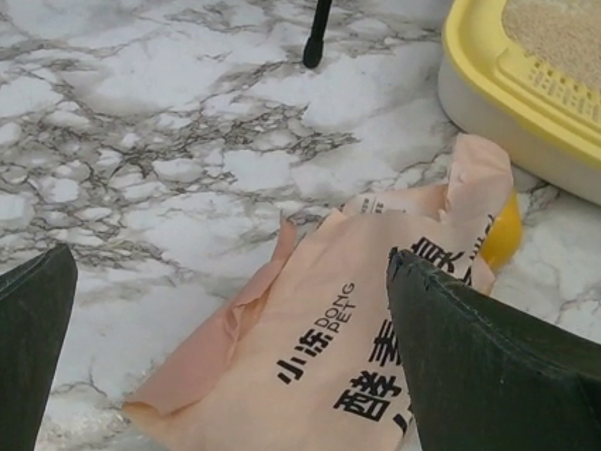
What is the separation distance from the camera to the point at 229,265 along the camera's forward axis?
0.422 metres

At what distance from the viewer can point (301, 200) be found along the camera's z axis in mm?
462

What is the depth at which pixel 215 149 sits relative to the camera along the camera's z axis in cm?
46.3

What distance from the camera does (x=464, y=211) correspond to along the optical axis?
12.57 inches

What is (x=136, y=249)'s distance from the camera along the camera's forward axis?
41.0 cm

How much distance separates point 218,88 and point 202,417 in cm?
33.2

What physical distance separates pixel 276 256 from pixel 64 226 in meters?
0.180

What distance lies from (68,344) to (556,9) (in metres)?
0.629

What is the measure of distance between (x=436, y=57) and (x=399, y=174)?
0.522 ft

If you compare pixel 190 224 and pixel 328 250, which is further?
pixel 190 224

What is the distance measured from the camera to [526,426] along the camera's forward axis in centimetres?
8.0

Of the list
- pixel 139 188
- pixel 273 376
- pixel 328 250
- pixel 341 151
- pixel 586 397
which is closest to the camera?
pixel 586 397

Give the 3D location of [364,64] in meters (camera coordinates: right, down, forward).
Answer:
(0.062, -0.160, 0.547)

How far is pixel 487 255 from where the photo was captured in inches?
17.51

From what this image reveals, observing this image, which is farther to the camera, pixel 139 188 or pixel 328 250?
pixel 139 188

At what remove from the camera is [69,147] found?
431 mm

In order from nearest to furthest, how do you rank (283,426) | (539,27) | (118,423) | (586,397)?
(586,397)
(283,426)
(118,423)
(539,27)

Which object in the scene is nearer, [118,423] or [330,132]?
[118,423]

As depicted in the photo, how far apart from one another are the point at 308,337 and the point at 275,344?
0.016m

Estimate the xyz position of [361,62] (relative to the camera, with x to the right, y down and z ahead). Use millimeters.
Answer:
(60, -161, 547)

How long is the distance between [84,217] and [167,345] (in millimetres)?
118

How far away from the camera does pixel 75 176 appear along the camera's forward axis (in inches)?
16.63

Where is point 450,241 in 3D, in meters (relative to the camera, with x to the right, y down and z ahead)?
(0.075, 0.007, 0.286)
